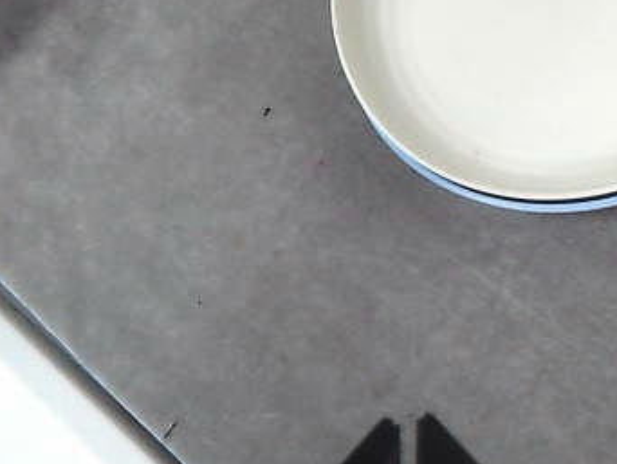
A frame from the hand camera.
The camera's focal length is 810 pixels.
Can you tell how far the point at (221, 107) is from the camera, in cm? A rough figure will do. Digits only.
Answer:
42
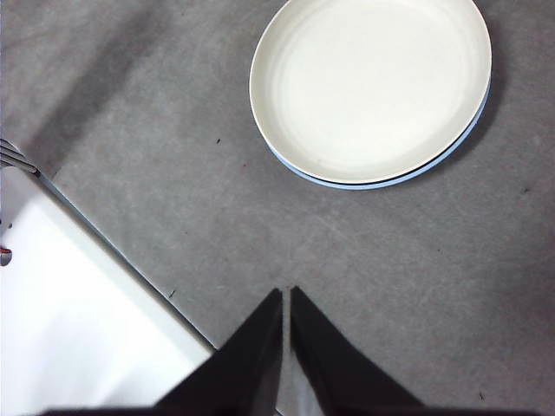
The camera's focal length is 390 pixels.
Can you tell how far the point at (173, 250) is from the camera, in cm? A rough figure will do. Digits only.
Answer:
38
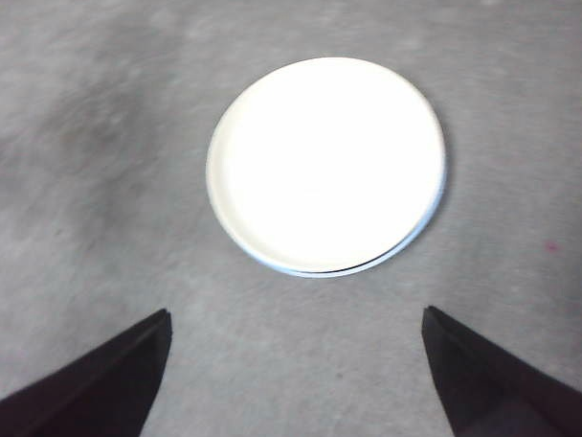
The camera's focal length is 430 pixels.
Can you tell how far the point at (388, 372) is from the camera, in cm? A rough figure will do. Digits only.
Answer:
33
